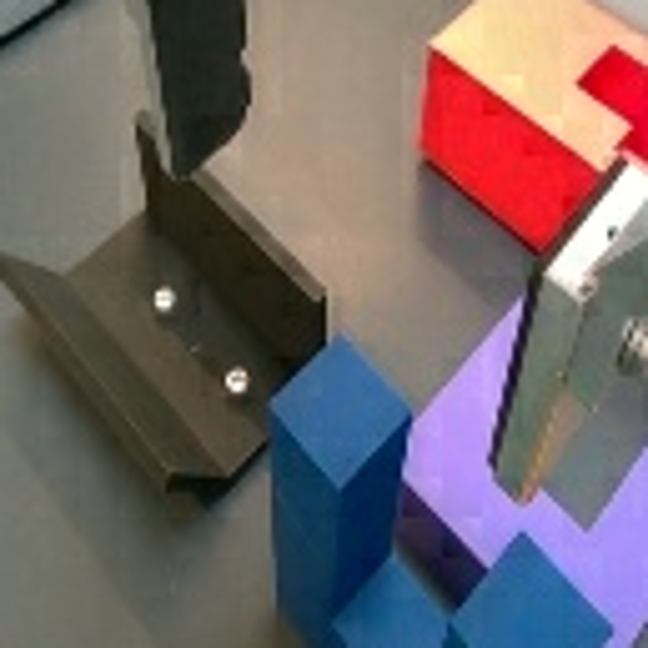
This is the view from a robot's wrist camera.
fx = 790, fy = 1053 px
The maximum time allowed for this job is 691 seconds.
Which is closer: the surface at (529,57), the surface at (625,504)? surface at (625,504)
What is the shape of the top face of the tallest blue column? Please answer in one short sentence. The top face is a four-sided, roughly square shape that appears as a diamond from this angle.
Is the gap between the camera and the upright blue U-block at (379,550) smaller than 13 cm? no
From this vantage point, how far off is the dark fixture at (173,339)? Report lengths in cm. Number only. 35.7
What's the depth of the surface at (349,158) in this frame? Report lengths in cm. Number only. 42.9
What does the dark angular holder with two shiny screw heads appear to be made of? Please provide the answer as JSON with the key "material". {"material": "metal or rigid plastic"}
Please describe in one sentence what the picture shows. The picture shows gripper fingers above a grey surface that holds a dark angular holder with two shiny screw heads, along with blue, purple and red block-like objects.
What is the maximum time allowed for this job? The maximum time allowed is 691 seconds.
